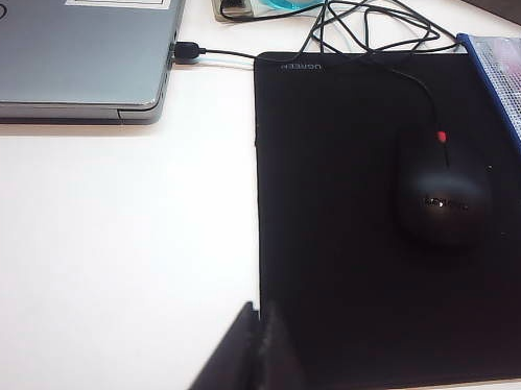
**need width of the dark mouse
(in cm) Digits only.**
5.9

